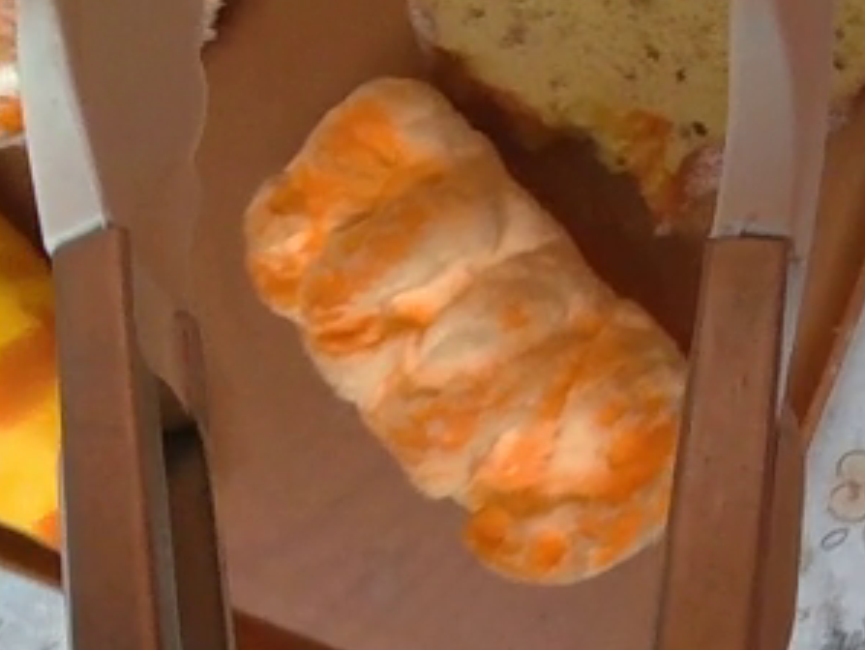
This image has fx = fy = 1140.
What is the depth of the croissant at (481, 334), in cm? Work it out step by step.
True size ≈ 5.6 cm
Edge pixels: (375, 433), (576, 248)
Apparent size = √((576 - 375)² + (433 - 248)²) = 273 px
Depth = focal length × true size / apparent size = 1140 × 5.6 / 273 = 23.4 cm
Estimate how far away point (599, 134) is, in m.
0.243
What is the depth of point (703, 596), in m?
0.080
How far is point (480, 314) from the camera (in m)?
0.222
